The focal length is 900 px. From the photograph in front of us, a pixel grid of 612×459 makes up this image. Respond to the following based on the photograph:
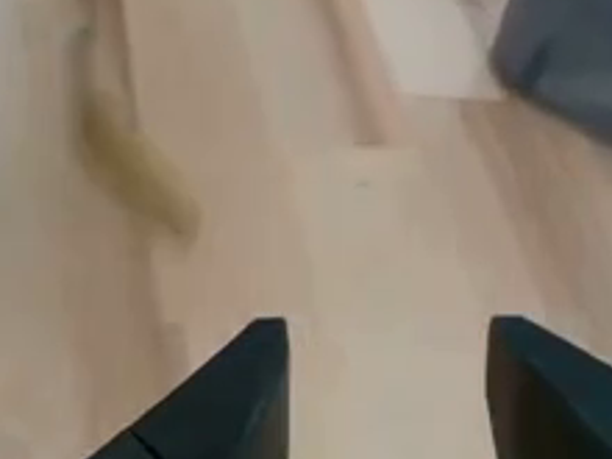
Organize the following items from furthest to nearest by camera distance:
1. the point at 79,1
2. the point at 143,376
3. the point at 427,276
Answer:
the point at 79,1 > the point at 427,276 > the point at 143,376

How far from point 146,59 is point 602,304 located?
16.2cm

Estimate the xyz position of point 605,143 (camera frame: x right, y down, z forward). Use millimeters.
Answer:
(108, -31, 323)

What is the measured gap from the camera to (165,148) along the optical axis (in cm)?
26.7

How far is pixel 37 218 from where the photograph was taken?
9.39 inches

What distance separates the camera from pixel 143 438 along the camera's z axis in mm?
74

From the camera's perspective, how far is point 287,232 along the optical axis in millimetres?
258

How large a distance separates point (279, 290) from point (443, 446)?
0.192ft

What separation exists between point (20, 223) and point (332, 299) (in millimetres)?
84

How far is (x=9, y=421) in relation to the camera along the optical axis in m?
0.201

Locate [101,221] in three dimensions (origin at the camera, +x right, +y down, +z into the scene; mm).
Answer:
(-55, -2, 243)

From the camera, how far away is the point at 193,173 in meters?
0.263

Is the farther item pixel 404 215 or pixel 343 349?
pixel 404 215

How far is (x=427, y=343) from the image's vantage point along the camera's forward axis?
24.4 centimetres

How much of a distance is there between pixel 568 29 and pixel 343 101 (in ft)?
0.264

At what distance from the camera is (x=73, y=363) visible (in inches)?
8.42

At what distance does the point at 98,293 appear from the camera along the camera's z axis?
22.8cm

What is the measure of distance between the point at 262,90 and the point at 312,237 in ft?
0.205

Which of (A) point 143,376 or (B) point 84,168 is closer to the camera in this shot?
(A) point 143,376

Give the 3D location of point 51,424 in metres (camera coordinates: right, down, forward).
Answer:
(-0.057, 0.043, 0.203)

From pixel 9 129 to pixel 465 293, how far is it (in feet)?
0.454

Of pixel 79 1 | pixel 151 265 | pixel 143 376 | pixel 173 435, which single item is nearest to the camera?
pixel 173 435

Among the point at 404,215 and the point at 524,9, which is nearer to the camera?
the point at 404,215
